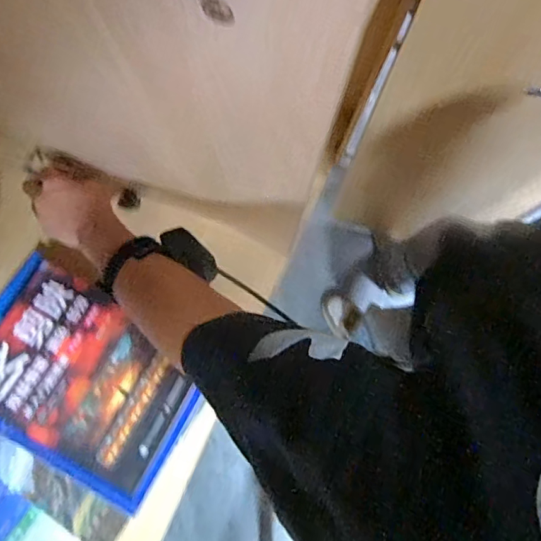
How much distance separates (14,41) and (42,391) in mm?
451

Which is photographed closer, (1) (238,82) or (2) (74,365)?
(2) (74,365)

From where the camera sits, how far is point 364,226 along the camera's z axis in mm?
1355

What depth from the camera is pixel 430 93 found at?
2.213ft

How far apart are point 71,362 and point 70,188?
0.663ft

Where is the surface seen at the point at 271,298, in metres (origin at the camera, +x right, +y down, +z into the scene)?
(0.006, 0.064, 1.264)

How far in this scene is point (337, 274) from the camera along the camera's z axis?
1.33m

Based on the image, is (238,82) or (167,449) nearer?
(167,449)

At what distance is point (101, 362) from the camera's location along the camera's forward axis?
22.23 inches

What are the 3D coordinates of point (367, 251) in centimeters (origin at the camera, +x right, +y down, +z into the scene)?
(29.2, -6.7, 135.4)

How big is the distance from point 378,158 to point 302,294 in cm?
51.0

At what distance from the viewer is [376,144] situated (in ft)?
2.82

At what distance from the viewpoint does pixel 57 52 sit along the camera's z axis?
0.61 meters

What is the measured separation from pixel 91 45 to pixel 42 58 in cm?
7.1

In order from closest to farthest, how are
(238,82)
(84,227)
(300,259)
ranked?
(84,227) < (238,82) < (300,259)

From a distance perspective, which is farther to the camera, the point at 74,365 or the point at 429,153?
the point at 429,153

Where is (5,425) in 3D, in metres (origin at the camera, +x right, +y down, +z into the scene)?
(-0.292, 0.164, 0.551)

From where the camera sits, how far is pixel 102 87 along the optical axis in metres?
0.67

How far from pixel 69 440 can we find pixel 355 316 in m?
0.88

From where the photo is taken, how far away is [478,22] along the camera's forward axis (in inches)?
19.62

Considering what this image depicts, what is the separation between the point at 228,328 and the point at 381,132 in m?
0.62

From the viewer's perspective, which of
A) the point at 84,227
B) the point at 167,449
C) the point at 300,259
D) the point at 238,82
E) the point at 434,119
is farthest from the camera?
the point at 300,259

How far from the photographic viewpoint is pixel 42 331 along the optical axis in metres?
0.57
